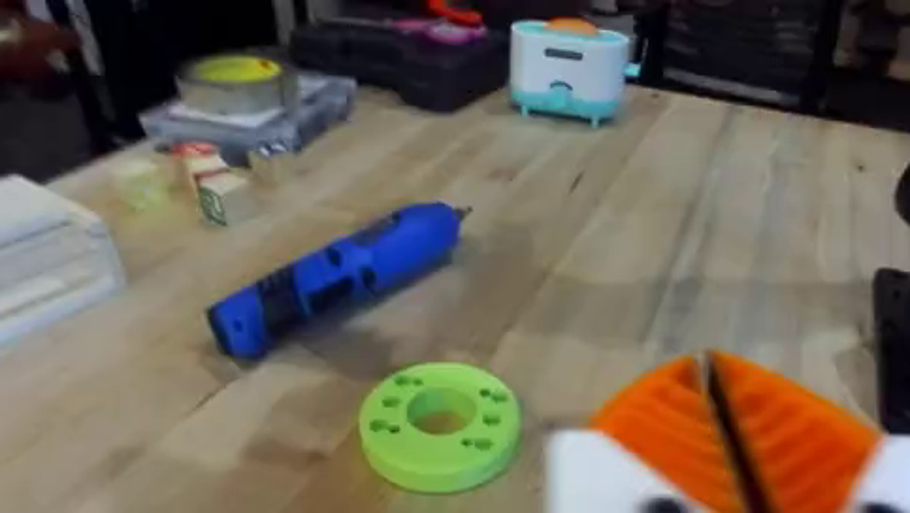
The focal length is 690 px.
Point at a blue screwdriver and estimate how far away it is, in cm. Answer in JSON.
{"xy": [334, 280], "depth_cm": 45.2}
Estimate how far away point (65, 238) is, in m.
0.458
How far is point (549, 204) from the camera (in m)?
0.633
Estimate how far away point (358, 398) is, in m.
0.410
